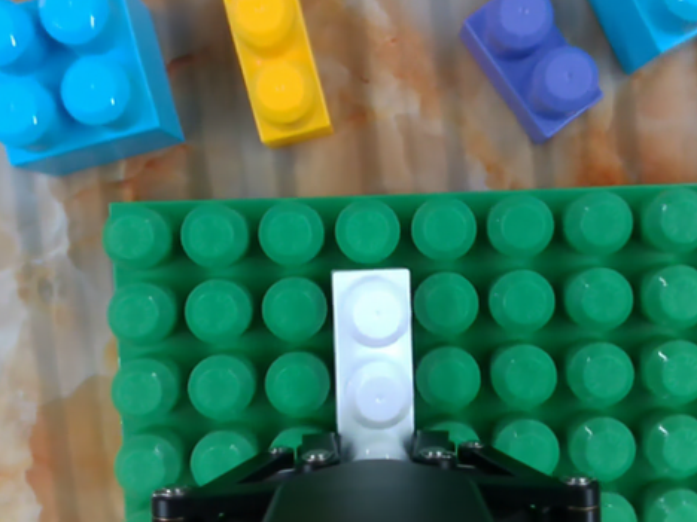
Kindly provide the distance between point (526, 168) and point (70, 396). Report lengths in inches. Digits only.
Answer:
9.3
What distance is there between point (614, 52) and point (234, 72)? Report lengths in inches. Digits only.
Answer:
6.9
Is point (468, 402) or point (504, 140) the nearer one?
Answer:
point (468, 402)
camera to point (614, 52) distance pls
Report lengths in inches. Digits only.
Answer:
12.0
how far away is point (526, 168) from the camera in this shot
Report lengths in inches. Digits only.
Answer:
12.2
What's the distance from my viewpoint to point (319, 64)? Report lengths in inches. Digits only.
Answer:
12.3
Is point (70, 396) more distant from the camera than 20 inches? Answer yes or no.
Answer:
no
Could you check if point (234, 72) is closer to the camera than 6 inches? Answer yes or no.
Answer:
no
